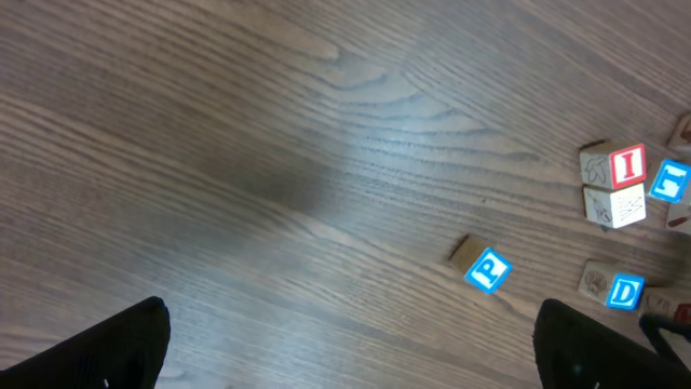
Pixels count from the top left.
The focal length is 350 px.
Pixel 84,259 lies at roughly 257 mm from the camera.
Along the camera's viewing axis, pixel 338,357 is 305 mm out.
From where the picture was taken, pixel 395,267 is about 295 mm away.
The camera depth at pixel 471,227 is 298 mm.
From where the picture was taken, pixel 489,72 is about 273 mm away.
The Euclidean distance from pixel 395,267 to pixel 664,228 measures 262 mm.
